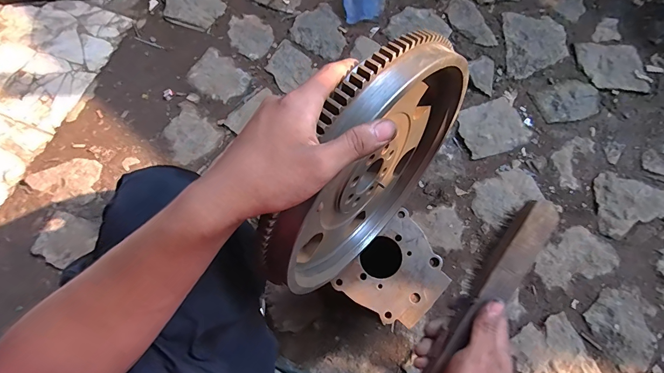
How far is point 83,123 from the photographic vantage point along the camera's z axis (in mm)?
963

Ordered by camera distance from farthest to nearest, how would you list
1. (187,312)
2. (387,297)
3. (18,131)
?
1. (18,131)
2. (387,297)
3. (187,312)

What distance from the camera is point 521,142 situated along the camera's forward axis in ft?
2.887

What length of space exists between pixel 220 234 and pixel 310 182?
0.240 ft

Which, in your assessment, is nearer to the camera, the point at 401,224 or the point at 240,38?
the point at 401,224

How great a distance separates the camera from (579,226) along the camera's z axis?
0.811 meters

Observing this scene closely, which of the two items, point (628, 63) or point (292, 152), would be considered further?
point (628, 63)

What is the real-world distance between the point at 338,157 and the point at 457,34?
2.962 feet

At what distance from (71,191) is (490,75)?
43.02 inches

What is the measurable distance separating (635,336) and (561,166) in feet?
1.331

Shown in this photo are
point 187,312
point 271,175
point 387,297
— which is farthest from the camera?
point 387,297

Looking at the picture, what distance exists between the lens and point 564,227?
81.3 centimetres

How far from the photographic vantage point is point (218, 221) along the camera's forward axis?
23.7 cm

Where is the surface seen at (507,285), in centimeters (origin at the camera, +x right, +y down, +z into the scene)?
(17.7, 10.0, 34.4)

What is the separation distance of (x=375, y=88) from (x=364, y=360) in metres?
0.647

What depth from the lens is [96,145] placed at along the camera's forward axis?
94.5 centimetres

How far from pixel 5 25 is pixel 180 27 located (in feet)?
1.714

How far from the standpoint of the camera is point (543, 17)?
3.238 ft

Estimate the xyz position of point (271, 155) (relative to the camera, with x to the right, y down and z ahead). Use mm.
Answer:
(-39, -20, 236)

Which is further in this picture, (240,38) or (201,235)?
(240,38)

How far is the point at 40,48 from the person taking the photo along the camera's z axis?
1.065m

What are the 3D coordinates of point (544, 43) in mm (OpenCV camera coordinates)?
(576, -383, 949)

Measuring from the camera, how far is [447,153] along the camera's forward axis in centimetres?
88.4
